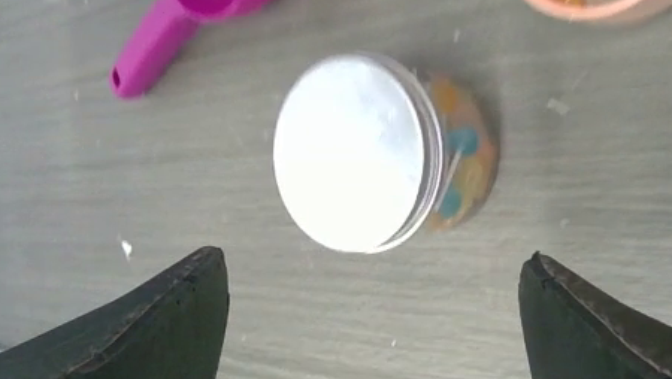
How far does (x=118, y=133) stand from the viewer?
485 millimetres

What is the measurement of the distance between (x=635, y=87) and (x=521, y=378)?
0.469 ft

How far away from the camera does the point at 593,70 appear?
0.883ft

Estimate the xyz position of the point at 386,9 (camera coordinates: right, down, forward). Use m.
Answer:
(0.027, -0.093, 0.333)

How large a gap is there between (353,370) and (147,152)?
217 millimetres

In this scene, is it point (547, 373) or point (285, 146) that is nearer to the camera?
point (547, 373)

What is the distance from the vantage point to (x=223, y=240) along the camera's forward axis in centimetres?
42.3

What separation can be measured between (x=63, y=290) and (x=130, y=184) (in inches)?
5.27

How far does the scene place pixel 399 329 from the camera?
342 mm

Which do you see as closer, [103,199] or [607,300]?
[607,300]

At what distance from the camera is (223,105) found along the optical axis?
1.360ft

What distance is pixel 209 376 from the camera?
0.456ft

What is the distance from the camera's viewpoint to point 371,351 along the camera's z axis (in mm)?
356

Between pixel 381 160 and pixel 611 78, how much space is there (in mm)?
104

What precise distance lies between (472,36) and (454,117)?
0.185ft

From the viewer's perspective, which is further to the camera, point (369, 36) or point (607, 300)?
point (369, 36)

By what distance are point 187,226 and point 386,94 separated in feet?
0.760

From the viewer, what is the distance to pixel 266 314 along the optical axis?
40.4cm

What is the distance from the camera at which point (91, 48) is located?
19.62 inches

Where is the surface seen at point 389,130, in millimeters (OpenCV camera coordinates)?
(22, -23, 256)

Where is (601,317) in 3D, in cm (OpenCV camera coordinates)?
(4.2, 2.0, 10.0)

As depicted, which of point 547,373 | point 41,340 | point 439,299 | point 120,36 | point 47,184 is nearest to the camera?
point 41,340

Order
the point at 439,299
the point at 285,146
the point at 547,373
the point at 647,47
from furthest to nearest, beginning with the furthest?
the point at 439,299 > the point at 285,146 > the point at 647,47 > the point at 547,373
